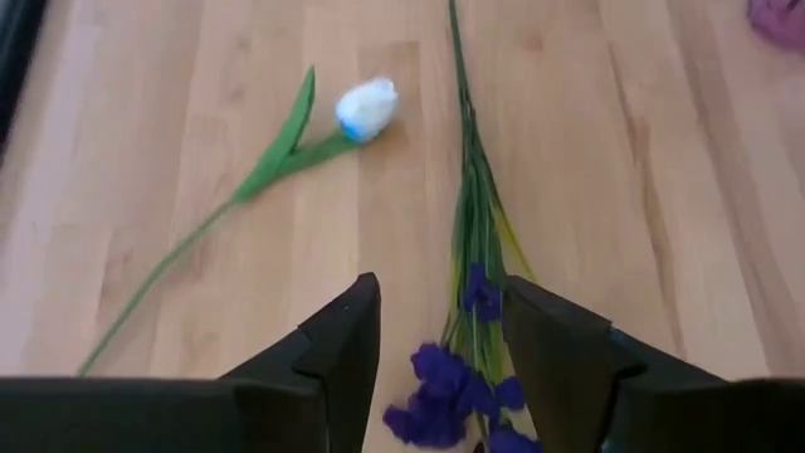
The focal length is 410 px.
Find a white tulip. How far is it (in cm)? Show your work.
Pixel: (367, 105)
Edge pixels: (341, 124), (398, 96)
Apparent size = sqrt((398 - 341)**2 + (124 - 96)**2) = 64 px
Physical size ~ 4.2 cm
Depth = focal length * physical size / apparent size = 410 * 4.2 / 64 = 26.9 cm
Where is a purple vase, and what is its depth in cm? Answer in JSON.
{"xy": [770, 19], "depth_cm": 27.9}
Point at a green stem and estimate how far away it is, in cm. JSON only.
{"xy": [194, 237], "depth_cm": 29.3}
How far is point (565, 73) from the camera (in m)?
0.299
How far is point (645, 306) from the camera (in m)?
0.244
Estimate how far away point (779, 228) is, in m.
0.249
